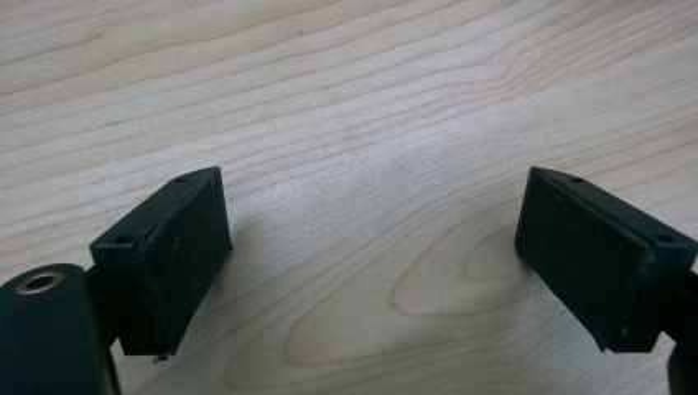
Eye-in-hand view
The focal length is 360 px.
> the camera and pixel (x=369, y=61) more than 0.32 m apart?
nope
